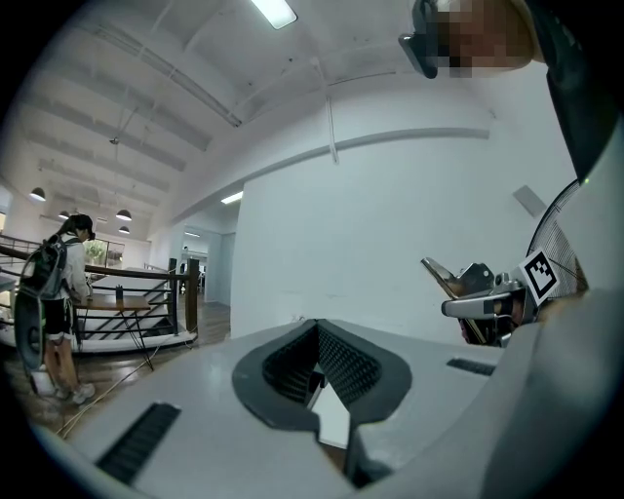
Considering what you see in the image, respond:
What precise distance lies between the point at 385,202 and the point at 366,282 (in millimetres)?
508

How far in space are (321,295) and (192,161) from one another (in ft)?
14.54

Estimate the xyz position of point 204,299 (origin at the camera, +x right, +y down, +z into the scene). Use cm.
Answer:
(-386.9, 183.9, 439.4)

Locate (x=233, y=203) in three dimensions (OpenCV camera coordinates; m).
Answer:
(-2.609, -1.482, 4.387)

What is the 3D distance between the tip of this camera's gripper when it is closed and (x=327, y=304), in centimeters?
84.0

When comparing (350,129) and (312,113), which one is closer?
(350,129)

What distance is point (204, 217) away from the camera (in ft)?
14.35

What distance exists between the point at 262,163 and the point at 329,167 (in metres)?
0.74

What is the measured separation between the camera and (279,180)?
1270 mm

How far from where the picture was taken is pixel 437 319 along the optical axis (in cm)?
60.9

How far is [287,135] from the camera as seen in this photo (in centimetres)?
129.4

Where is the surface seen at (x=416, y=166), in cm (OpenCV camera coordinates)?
(68.9, -54.7, 78.5)

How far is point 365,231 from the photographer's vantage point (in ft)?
2.86

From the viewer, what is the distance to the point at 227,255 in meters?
4.60

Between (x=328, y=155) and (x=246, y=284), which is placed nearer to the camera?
(x=328, y=155)

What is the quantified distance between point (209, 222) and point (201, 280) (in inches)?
95.84

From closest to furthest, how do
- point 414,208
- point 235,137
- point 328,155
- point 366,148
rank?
point 414,208 → point 366,148 → point 328,155 → point 235,137

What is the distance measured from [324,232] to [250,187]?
1.04 metres

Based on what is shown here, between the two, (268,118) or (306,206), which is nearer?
(306,206)

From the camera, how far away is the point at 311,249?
100.4 cm

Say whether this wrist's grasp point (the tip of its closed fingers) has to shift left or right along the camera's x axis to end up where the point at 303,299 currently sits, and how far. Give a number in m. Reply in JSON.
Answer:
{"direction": "left", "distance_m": 0.071}

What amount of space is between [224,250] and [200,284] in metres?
2.02

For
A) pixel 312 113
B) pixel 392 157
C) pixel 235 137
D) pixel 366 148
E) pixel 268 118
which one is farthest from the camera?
pixel 235 137

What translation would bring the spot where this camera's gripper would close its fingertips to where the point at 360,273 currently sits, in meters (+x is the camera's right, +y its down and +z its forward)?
(0.271, 0.096, 0.730)

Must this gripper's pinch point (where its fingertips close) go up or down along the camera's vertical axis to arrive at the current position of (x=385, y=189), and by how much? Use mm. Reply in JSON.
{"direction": "up", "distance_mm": 432}

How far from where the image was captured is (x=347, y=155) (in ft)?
3.33

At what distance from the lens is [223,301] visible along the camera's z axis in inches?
170.35
